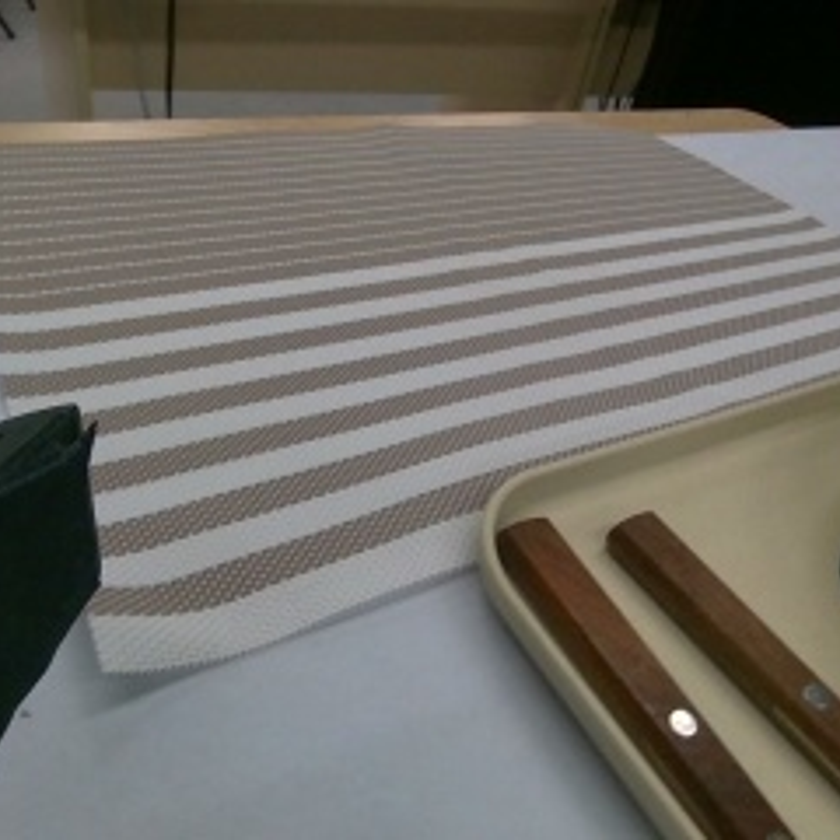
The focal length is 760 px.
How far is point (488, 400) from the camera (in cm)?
25.5
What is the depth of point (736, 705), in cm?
17.9
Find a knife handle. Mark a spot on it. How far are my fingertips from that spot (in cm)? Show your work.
Where the fingertips would meet: pixel (457, 463), depth ≈ 11.2 cm
Knife handle: pixel (624, 659), depth ≈ 17.0 cm
Forward = object depth − fingertip depth = 17.0 − 11.2 = 5.8 cm
Right of the fingertips ≈ 4.3 cm
Down from the fingertips ≈ 4.8 cm
Distance = √(forward² + right² + down²) = √(5.8² + 4.3² + 4.8²) = 8.7 cm
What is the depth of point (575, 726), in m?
0.170
